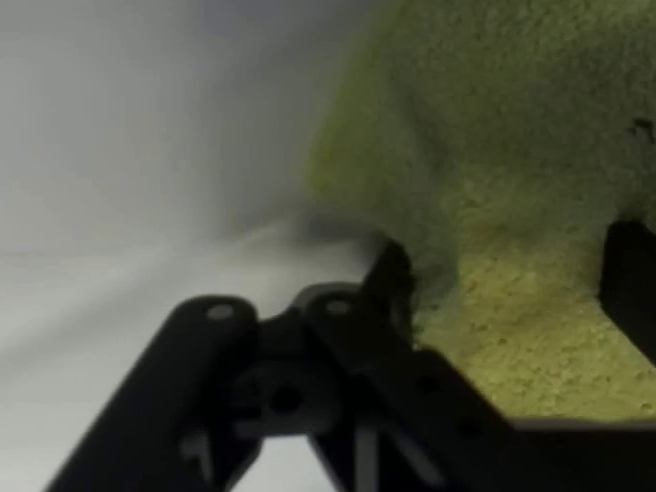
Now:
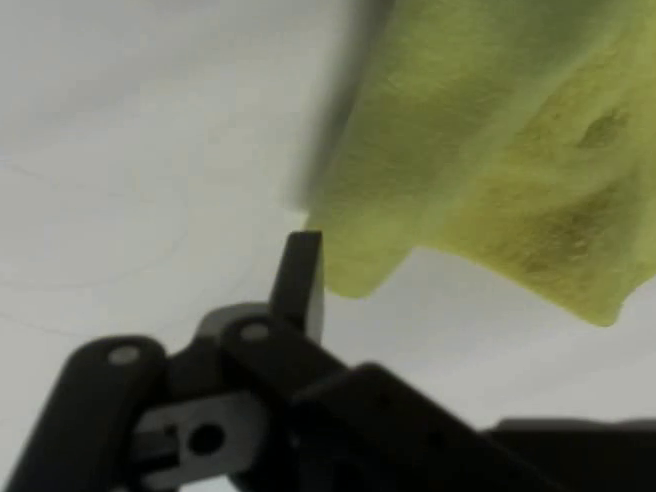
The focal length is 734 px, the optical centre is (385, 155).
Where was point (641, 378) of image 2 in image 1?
out of view
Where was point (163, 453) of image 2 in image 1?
on the gripper
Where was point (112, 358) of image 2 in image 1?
on the gripper
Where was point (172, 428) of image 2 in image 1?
on the gripper
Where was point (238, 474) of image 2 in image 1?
on the gripper
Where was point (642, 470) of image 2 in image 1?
on the gripper
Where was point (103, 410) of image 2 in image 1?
on the gripper
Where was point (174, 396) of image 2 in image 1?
on the gripper
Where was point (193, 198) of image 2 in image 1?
out of view
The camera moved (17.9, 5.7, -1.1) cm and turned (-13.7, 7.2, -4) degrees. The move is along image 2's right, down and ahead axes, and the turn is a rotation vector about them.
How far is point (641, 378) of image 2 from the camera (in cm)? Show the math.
Same point in image 1: out of view, so can't triangulate
Depth ≈ 34.8 cm
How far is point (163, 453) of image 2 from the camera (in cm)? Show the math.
Same point in image 1: it moves with the camera, so can't triangulate
Depth ≈ 11.0 cm
